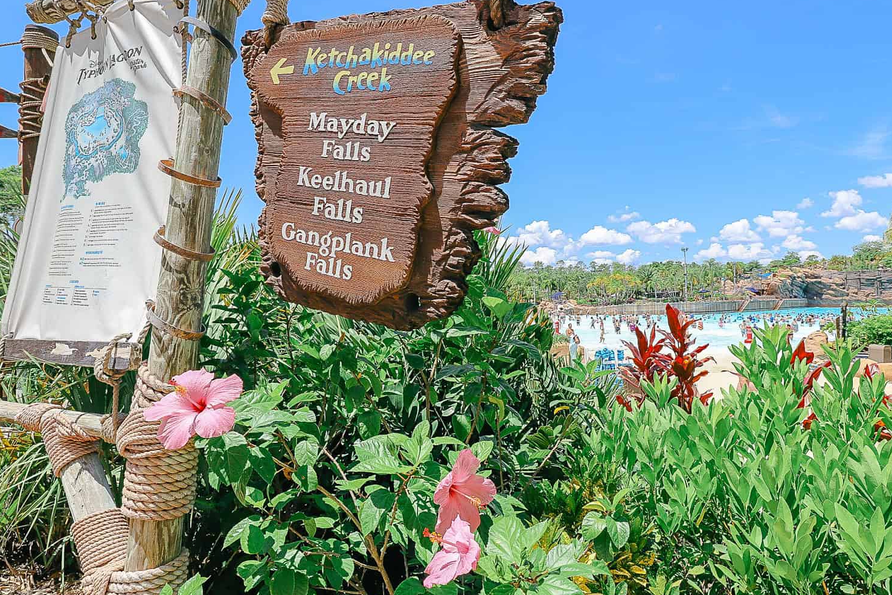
At what distance from the camera does the white banner cloth appear?
[A] 2.06 m
[B] 7.63 m
[C] 14.67 m
[D] 3.97 m
A
Give the depth of the wooden directional sign seen at x=389, y=150 relative to the camera.
[A] 1.56 m
[B] 0.48 m
[C] 1.05 m
[D] 0.71 m
A
What is the depth value of the point at x=122, y=209?
[A] 1.98 m
[B] 0.42 m
[C] 0.70 m
[D] 1.18 m
A
Is the point at x=534, y=55 more remote from the camera than the point at x=316, y=260?
[A] No
[B] Yes
A
Tell me the distance from the viewpoint to the point at x=381, y=291.
[A] 1.54 m
[B] 0.80 m
[C] 0.41 m
A
Distance, the wooden directional sign seen at x=389, y=150 to the white banner cloth seen at x=101, y=180?
[A] 2.42 m
[B] 5.18 m
[C] 1.13 m
C
